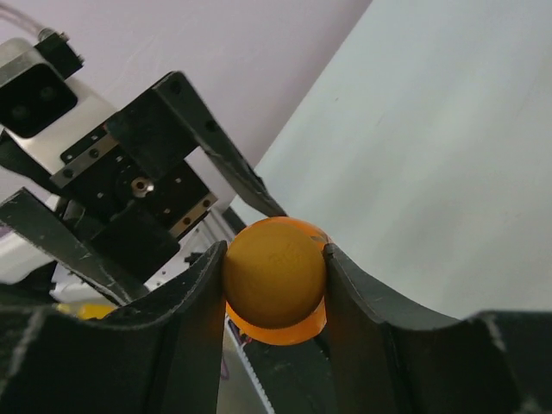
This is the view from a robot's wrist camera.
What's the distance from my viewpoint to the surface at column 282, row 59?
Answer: Approximately 30.7 inches
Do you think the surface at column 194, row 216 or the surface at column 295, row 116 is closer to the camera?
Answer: The surface at column 194, row 216
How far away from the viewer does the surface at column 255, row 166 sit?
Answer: Approximately 34.5 inches
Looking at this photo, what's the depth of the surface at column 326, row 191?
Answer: Approximately 24.1 inches
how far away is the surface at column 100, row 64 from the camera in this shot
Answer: Approximately 24.3 inches
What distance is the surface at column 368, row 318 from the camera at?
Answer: Approximately 2.8 inches
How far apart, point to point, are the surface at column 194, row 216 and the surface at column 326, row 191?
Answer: Approximately 15.1 inches
